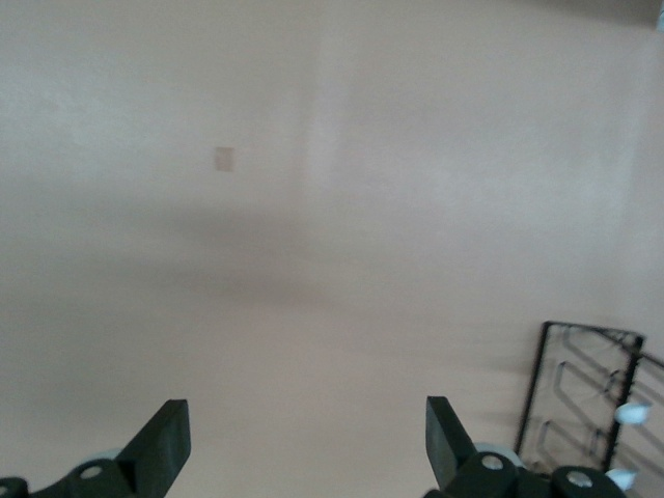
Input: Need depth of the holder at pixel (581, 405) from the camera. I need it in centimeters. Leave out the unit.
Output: 55.3
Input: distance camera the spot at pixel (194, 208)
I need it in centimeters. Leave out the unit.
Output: 51.1
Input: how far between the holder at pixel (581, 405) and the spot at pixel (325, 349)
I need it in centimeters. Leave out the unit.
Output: 36.5
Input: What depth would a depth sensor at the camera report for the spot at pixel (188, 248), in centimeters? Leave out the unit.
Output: 51.9
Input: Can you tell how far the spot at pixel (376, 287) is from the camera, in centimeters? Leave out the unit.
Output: 52.7
